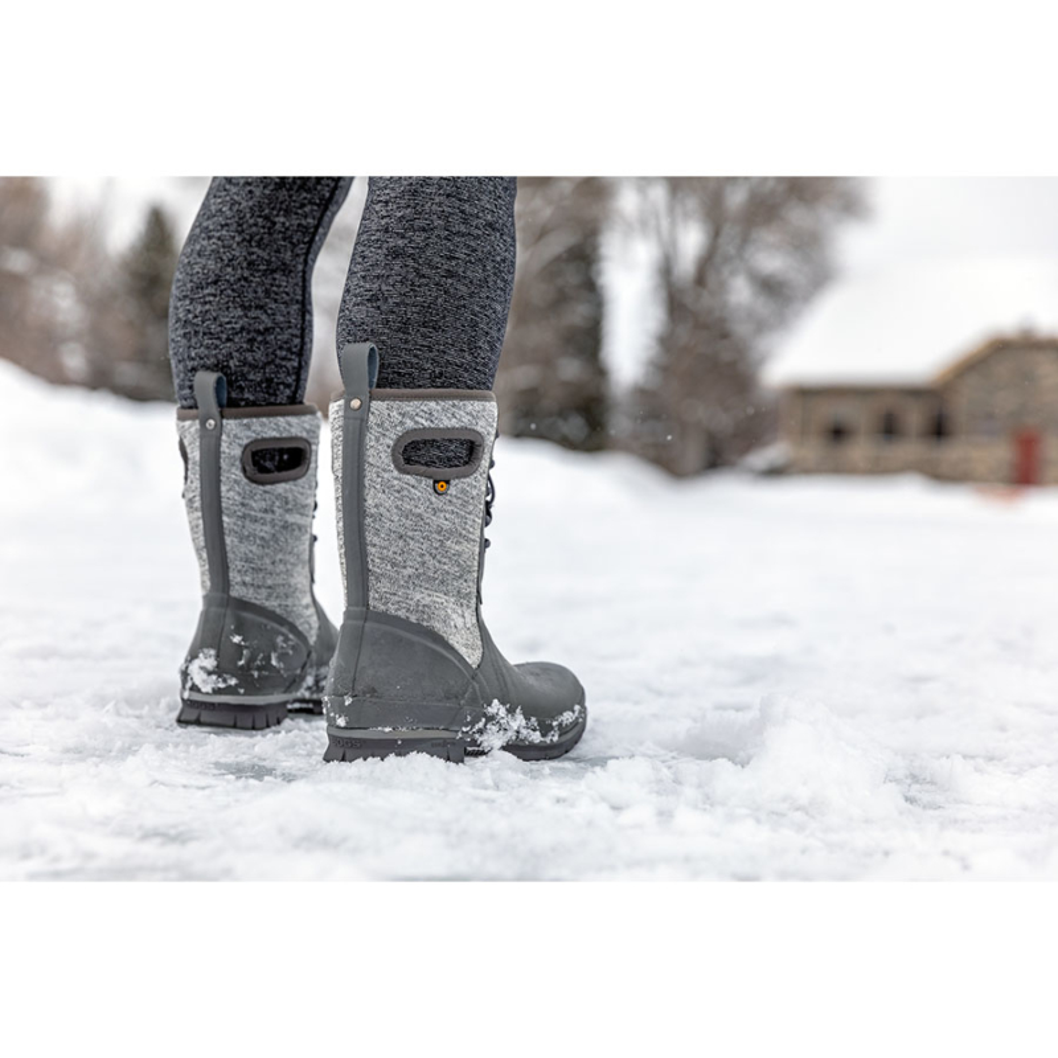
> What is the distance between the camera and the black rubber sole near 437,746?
126.6 centimeters
